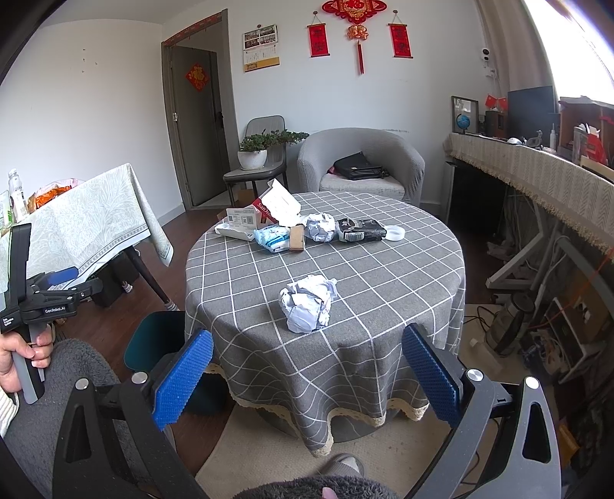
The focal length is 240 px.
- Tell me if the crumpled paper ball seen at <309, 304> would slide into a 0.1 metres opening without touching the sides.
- Yes
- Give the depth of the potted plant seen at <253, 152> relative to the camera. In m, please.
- 1.494 metres
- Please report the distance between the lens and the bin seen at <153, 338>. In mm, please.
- 597 millimetres
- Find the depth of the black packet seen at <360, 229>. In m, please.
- 0.349 metres
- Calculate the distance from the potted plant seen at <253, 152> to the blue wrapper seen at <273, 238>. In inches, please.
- 54.2 inches
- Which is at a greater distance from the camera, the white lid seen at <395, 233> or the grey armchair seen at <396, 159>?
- The grey armchair
